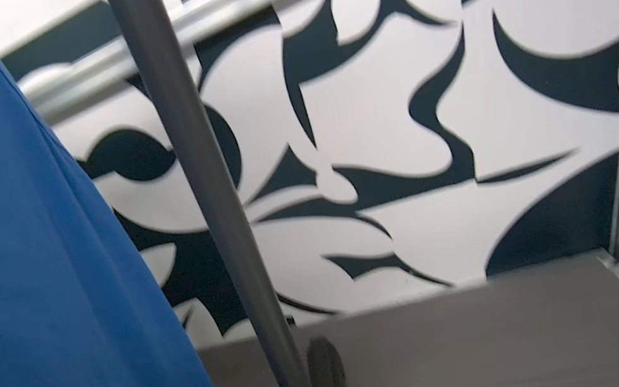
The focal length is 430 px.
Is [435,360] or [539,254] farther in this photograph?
[539,254]

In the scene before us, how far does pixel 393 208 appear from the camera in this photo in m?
0.57

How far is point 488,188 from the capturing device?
57.4 cm

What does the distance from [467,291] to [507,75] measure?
9.51 inches

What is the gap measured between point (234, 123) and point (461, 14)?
0.799ft

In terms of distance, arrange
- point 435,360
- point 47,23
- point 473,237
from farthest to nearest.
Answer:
point 473,237
point 435,360
point 47,23

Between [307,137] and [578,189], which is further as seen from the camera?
[578,189]

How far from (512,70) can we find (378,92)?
132 mm

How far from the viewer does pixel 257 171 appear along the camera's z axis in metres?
0.54

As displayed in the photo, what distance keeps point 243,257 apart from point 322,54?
0.992ft

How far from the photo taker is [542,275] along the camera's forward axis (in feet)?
1.95

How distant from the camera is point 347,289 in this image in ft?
2.04

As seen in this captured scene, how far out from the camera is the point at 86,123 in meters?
0.49

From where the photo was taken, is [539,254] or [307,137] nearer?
[307,137]

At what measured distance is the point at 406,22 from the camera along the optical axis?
483 mm

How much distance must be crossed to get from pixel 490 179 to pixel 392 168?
114mm

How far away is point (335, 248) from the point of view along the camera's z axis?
1.942 feet

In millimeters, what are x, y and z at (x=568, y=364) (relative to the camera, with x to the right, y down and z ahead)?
(258, 169, 492)

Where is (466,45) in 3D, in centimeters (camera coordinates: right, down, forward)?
(14.7, -13.3, 50.1)

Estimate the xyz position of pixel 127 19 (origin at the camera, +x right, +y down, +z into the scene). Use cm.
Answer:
(-7.7, -6.8, 17.7)

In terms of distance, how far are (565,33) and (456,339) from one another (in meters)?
0.31

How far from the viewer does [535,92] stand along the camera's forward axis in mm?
531

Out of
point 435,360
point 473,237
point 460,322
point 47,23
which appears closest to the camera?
point 47,23
